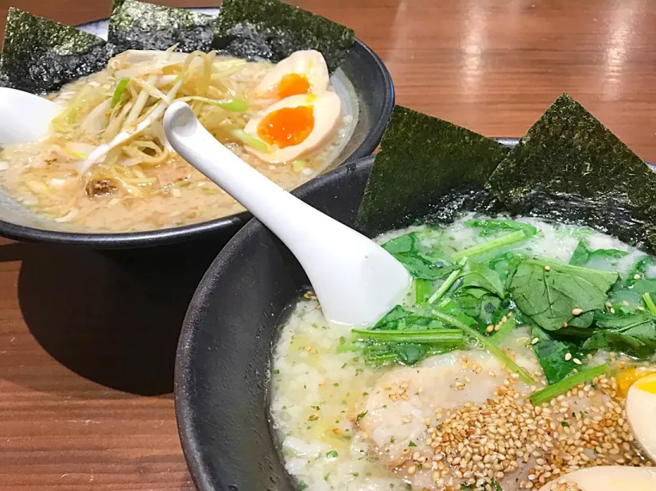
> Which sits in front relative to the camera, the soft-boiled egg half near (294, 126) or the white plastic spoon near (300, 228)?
the white plastic spoon
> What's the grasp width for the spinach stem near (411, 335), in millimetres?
5mm
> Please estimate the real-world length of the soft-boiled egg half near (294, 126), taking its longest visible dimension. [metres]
0.057m
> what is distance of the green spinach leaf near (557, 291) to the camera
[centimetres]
30.8cm
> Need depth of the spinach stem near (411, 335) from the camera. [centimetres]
30.8cm
